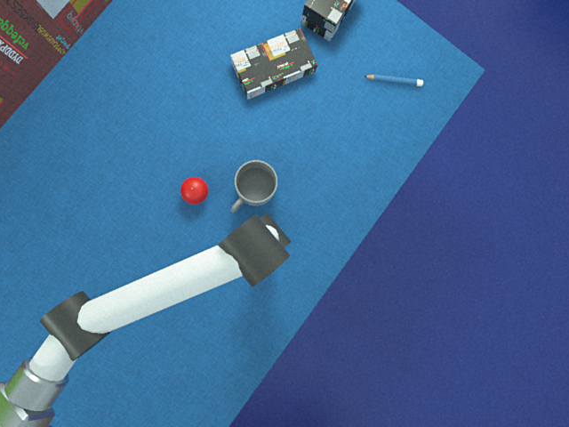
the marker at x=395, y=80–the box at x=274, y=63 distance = 29.0 cm
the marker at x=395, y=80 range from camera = 95.9 cm
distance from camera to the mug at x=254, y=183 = 92.5 cm
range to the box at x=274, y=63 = 91.1 cm
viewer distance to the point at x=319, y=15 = 89.4 cm
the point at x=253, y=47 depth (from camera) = 91.0 cm
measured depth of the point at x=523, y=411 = 185.7 cm
